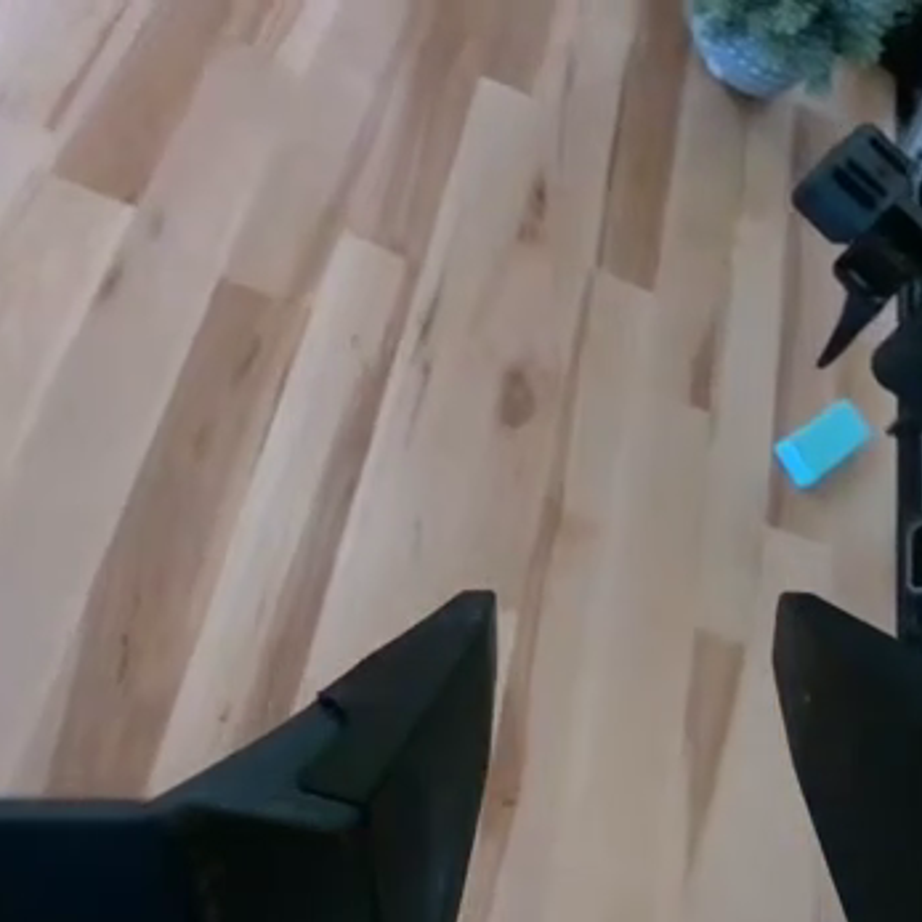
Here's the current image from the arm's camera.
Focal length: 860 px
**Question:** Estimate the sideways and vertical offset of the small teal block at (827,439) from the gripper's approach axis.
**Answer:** Right: 14.0 cm / down: 9.3 cm.

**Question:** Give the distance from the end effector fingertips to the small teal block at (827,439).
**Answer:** 42.7 cm.

